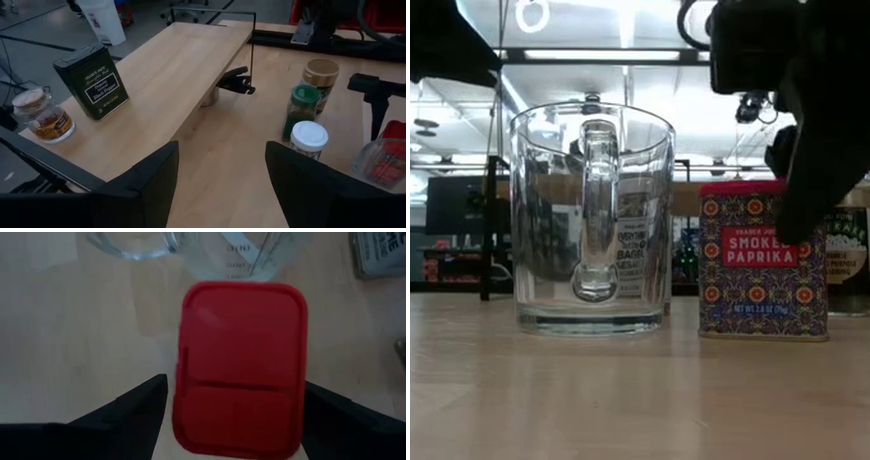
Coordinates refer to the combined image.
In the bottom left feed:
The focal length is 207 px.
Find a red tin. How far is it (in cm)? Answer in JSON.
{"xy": [241, 369], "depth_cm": 7.5}
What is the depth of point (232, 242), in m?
0.162
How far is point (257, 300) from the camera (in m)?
0.076
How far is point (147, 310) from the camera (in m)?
0.166
